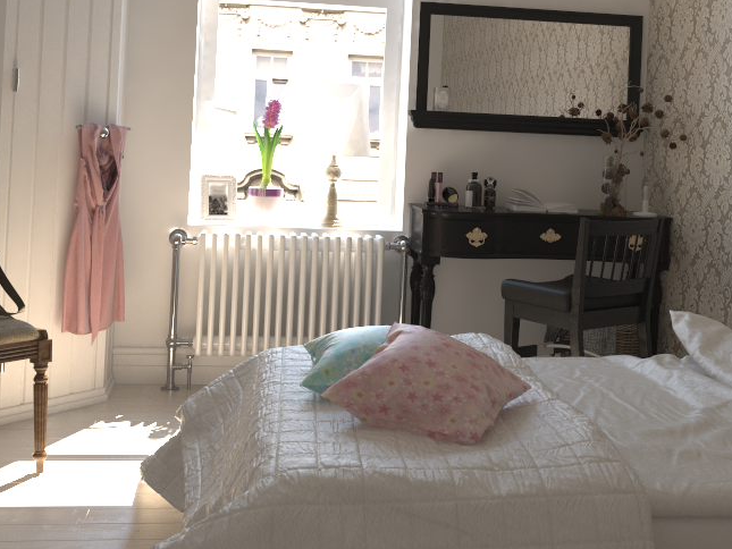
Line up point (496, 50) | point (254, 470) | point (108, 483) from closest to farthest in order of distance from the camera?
point (254, 470) → point (108, 483) → point (496, 50)

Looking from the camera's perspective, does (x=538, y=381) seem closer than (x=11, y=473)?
Yes

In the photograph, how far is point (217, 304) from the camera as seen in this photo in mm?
4482

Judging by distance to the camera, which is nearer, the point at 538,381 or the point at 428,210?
the point at 538,381

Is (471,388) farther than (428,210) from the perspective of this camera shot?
No

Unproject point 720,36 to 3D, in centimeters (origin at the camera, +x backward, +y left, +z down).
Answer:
(-385, -141, -93)

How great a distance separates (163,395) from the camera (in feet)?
14.2

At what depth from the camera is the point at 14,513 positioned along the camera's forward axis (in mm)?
3008

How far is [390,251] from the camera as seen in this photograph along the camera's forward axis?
4.54 metres

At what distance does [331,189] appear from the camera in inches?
179

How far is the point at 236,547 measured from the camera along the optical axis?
177 cm

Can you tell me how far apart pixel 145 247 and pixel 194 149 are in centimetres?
54

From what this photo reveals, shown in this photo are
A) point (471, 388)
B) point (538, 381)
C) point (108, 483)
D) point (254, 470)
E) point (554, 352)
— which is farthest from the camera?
point (554, 352)

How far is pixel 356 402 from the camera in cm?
217

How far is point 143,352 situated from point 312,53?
1.54 meters

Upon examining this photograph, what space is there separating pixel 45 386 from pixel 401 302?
1667mm

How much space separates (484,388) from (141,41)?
2746 millimetres

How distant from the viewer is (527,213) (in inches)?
165

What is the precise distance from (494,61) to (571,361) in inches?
75.2

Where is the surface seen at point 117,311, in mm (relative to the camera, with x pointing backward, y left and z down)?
(-4170, 1009, 143)

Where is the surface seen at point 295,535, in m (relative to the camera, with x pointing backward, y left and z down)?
(-1.80, 0.12, 0.44)

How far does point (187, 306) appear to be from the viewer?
14.7ft

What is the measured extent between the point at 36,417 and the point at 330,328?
1.45 meters
